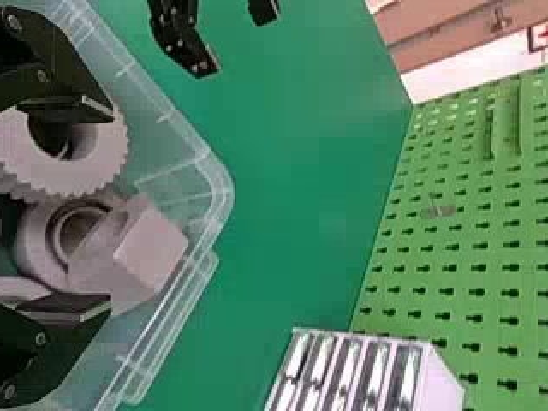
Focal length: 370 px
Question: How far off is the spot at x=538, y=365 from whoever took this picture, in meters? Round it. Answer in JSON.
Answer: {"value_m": 0.51}

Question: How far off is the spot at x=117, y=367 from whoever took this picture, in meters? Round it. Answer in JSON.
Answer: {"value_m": 0.26}

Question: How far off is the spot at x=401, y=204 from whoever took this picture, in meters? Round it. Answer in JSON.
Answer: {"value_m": 0.89}

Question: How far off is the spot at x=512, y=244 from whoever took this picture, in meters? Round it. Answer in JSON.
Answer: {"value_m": 0.66}

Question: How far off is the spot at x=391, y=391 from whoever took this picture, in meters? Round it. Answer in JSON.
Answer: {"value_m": 0.45}

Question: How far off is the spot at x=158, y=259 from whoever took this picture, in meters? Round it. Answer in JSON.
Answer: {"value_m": 0.29}

